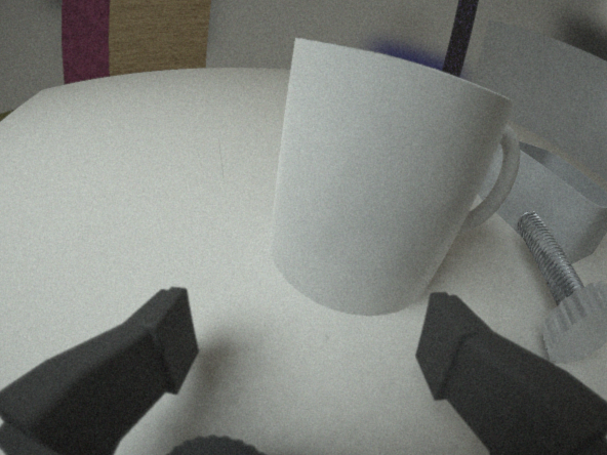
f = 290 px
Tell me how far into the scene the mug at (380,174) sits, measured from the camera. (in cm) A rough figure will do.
It's roughly 8 cm from the lens.

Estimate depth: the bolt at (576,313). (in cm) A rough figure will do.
The depth is 9 cm.

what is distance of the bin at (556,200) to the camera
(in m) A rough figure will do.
0.16 m or so.

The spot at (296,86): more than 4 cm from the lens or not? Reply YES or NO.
YES

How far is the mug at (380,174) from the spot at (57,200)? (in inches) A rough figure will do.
It comes to 8 in.

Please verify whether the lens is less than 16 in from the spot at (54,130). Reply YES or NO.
YES

